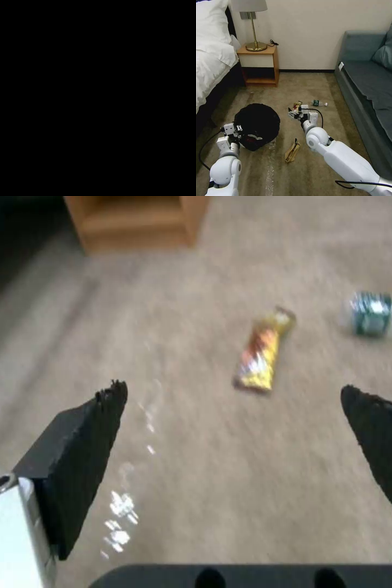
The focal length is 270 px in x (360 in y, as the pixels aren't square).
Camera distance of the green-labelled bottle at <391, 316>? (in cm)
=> 48.1 cm
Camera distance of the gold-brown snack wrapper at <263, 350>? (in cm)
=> 53.1 cm
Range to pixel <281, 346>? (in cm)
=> 55.2 cm
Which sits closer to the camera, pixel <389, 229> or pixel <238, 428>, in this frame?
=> Pixel <238, 428>
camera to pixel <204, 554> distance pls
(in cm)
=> 37.6 cm
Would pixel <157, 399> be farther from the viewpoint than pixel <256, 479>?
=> Yes
